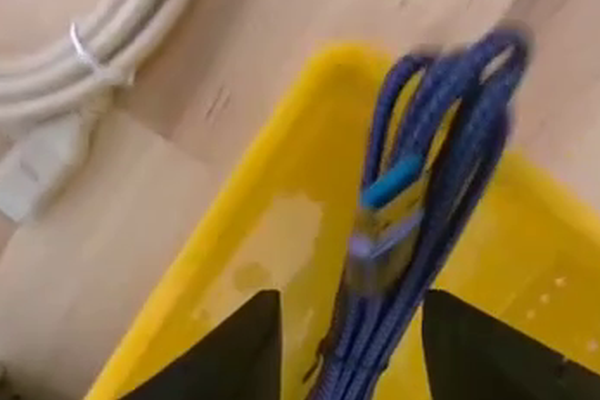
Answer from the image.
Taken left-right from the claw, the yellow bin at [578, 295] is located 7 centimetres to the right.
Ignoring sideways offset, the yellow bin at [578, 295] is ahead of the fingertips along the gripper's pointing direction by 5 centimetres.
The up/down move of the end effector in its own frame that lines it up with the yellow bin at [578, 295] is 2 centimetres down.
